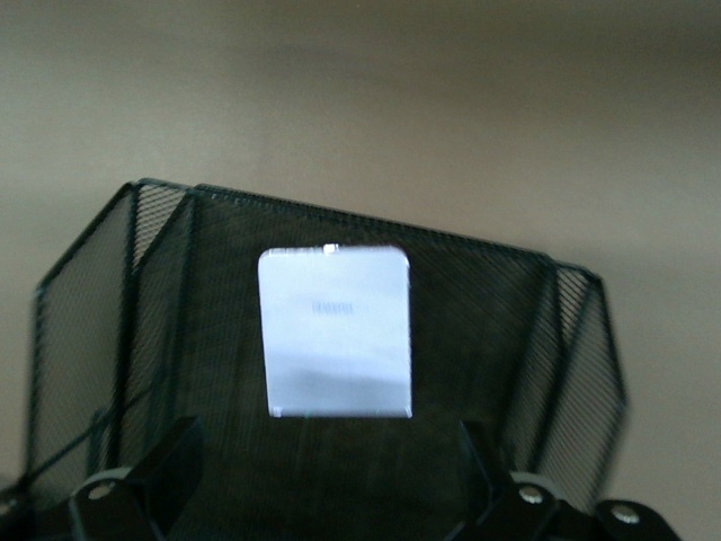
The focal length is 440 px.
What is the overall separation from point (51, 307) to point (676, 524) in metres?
0.414

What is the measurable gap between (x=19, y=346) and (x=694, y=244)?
1.554 feet

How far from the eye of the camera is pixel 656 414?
300 mm

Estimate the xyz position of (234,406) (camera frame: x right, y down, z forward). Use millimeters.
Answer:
(-92, 96, 311)

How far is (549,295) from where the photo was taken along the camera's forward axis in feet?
0.933

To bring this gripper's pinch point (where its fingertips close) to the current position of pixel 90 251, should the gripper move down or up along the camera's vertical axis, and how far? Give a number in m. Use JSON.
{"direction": "up", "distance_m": 0.069}

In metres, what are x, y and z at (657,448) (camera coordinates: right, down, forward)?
(0.207, 0.124, 0.304)

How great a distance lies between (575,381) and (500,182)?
0.426 feet

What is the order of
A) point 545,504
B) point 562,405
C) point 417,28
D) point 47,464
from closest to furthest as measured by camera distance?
point 545,504, point 47,464, point 562,405, point 417,28

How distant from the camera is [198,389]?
1.016 ft

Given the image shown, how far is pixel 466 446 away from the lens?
0.438ft

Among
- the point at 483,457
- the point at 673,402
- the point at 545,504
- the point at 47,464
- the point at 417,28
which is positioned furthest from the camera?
the point at 673,402

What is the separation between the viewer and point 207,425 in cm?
31.4

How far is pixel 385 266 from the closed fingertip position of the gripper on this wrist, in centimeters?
8.1

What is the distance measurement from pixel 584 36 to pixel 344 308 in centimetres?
22.3

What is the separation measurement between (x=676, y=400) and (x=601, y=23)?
0.832ft

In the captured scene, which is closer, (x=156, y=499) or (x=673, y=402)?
(x=156, y=499)

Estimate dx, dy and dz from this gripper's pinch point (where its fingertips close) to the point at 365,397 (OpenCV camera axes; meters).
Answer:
(0.012, 0.004, 0.059)

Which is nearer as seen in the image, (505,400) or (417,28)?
(417,28)

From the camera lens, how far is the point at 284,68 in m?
0.276

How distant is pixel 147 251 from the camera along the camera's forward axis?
24.4 cm

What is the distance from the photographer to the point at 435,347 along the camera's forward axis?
299 millimetres

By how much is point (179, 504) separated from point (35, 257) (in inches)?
10.18

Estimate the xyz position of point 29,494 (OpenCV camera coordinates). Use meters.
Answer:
(-0.139, 0.092, 0.180)

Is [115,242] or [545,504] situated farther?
[115,242]

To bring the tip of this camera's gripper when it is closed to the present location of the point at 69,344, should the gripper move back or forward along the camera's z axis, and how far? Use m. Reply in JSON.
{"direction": "forward", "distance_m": 0.029}

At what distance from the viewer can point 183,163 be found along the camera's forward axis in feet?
0.947
